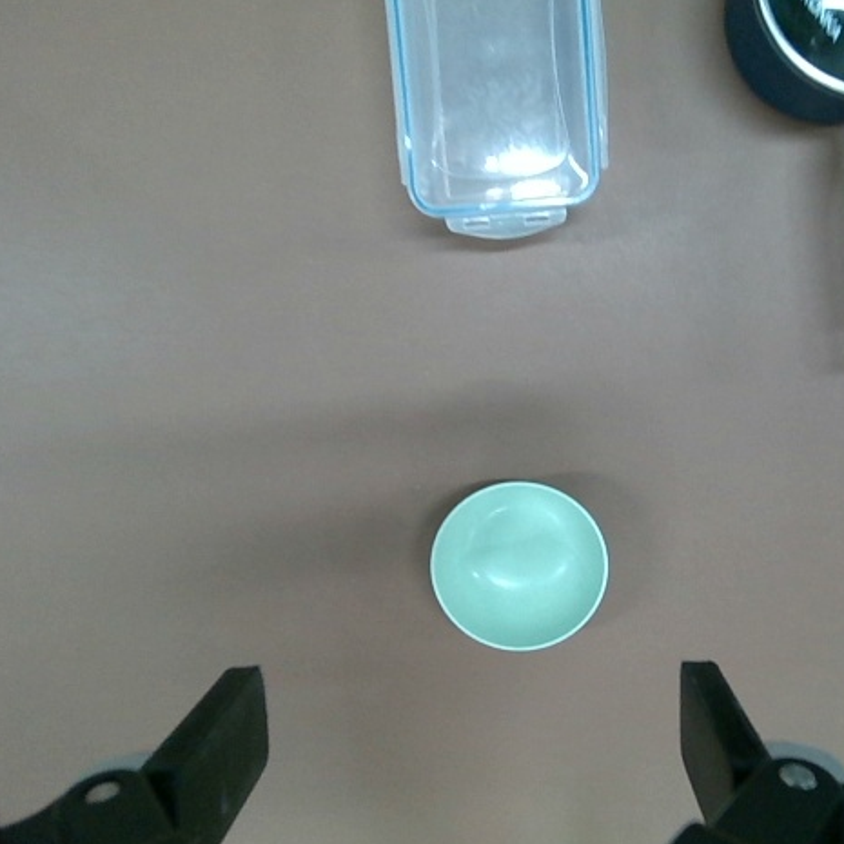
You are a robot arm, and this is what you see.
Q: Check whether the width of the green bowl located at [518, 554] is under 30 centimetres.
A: Yes.
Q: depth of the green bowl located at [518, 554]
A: Approx. 57.3 centimetres.
